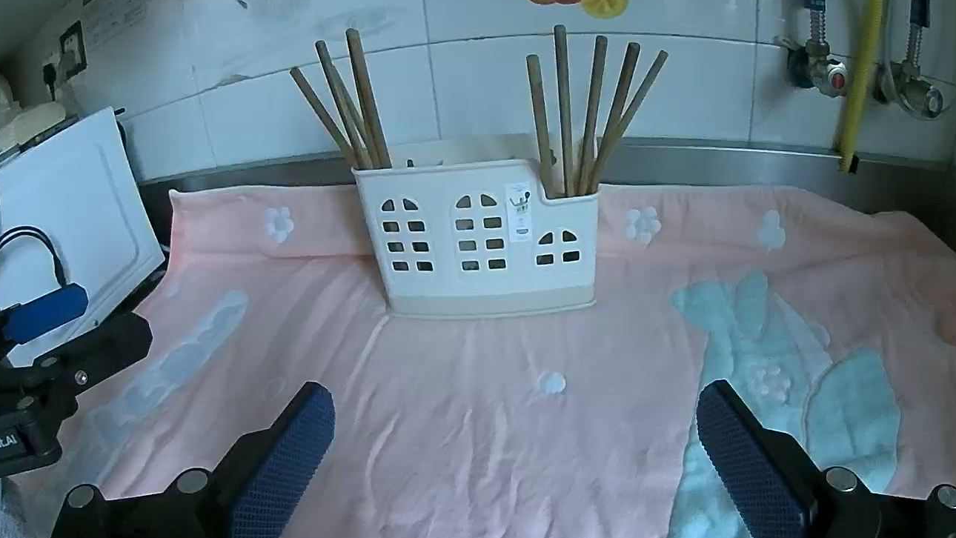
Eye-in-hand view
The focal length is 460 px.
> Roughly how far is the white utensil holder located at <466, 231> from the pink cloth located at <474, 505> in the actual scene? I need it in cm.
20.5
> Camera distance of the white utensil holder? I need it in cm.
35.9
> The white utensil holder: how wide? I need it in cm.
18.8
